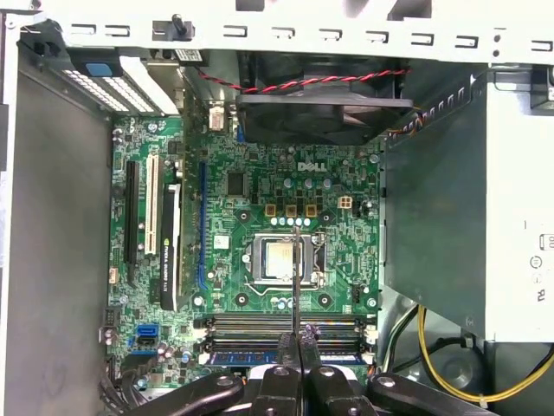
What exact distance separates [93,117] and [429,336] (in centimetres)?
35.9

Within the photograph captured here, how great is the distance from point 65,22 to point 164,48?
0.146 ft

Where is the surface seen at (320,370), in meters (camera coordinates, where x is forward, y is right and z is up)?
(0.117, 0.015, -0.054)

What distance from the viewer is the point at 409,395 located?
100mm

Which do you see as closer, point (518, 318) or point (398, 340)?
point (518, 318)

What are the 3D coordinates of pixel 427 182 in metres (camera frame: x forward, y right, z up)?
(0.242, 0.107, 0.021)

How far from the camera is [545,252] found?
17.5cm

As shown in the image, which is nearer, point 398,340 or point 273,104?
point 273,104

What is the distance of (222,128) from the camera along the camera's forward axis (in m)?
0.291

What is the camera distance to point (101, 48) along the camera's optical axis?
6.64 inches

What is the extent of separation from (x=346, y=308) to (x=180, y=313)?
15.1 centimetres

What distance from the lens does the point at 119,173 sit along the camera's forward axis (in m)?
0.308

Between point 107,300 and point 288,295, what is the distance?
164 mm

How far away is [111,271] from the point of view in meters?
0.302

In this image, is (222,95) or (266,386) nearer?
(266,386)

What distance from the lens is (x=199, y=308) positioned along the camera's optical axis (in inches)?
12.12

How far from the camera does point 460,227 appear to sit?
0.655ft

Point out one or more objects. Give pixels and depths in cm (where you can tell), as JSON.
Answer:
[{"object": "motherboard", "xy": [346, 217], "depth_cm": 31.5}, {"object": "ram", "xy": [294, 277]}, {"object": "stick", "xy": [252, 355], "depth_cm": 29.5}]
